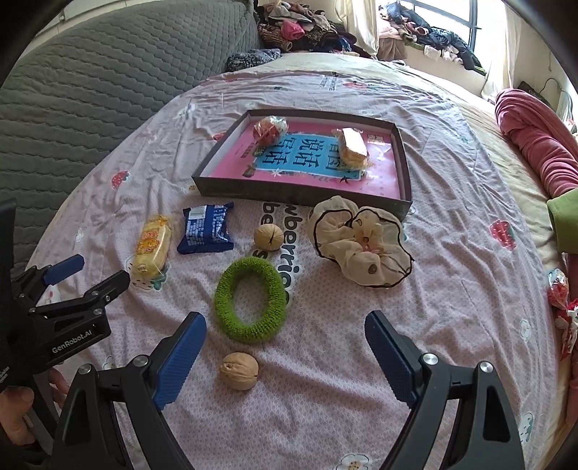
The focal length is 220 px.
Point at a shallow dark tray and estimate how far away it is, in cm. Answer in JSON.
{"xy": [404, 159], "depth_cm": 28.5}
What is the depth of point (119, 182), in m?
0.357
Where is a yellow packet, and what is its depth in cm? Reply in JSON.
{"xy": [152, 246], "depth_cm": 23.4}
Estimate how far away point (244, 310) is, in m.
0.208
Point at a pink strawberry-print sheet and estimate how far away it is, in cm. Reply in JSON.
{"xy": [452, 275], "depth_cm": 20.5}
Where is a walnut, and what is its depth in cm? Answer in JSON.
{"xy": [268, 237], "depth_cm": 23.3}
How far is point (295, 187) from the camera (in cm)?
26.5
